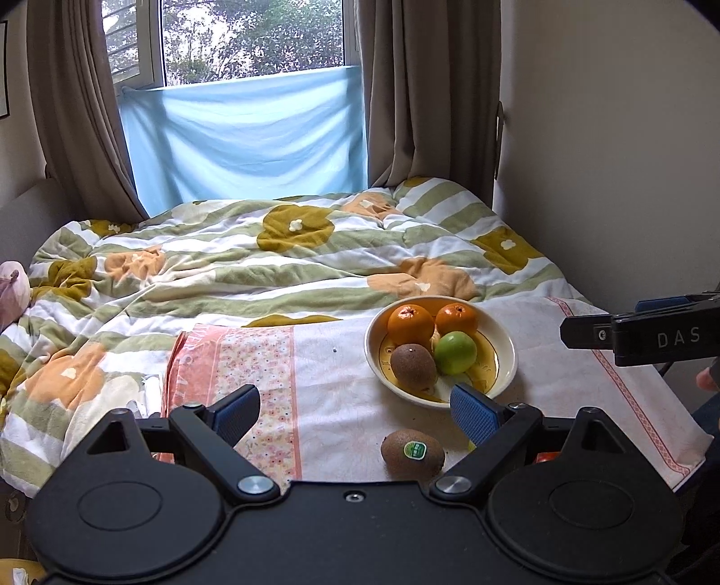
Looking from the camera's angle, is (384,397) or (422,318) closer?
(384,397)

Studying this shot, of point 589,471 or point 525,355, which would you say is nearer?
point 589,471

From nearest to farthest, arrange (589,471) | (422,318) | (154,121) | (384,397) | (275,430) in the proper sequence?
(589,471) → (275,430) → (384,397) → (422,318) → (154,121)

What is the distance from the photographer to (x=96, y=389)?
1.972 feet

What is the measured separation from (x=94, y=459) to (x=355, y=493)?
0.207 ft

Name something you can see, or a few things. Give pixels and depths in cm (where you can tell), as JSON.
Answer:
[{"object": "daylit window", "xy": [252, 40]}, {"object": "striped floral quilt", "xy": [269, 266], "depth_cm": 93.0}, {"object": "stickered kiwi", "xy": [412, 452], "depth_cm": 29.8}]

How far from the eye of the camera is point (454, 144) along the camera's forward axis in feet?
4.382

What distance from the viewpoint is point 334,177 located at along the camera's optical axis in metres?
1.542

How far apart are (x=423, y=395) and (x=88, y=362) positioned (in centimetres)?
81.5

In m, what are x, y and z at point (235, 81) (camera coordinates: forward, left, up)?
(1.179, 0.538, 1.039)

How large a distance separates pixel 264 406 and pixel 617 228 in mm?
1081

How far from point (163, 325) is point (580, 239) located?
4.454ft

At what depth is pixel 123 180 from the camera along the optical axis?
1.188 metres

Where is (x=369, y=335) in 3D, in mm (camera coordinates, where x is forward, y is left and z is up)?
(430, -18, -29)

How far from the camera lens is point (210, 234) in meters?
1.098

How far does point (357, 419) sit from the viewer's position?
1.219 feet

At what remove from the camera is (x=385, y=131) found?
123.5 centimetres

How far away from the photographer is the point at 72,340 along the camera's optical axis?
0.707 metres
